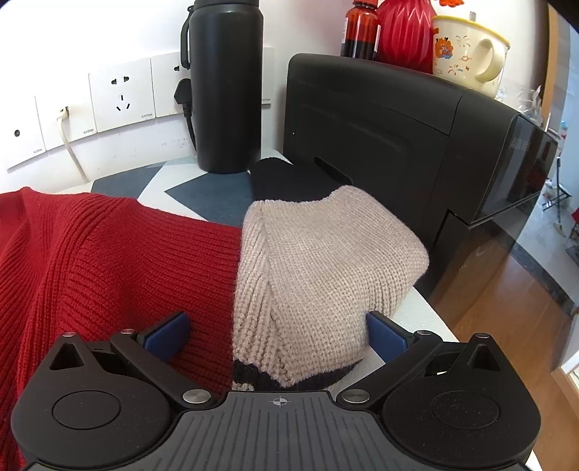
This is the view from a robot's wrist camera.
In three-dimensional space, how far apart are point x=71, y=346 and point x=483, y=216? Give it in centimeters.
26 cm
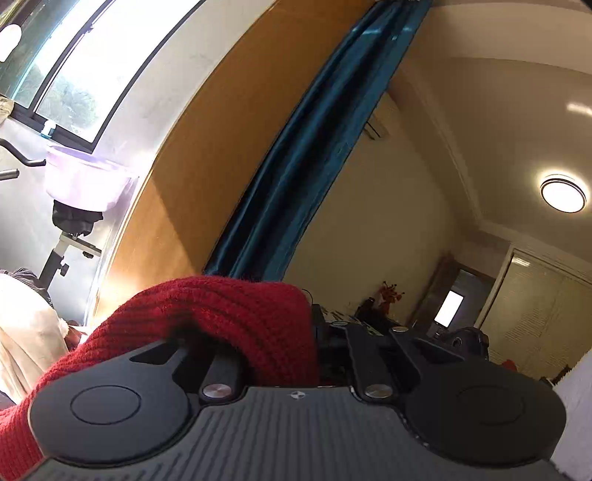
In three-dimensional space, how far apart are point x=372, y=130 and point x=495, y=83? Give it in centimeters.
96 cm
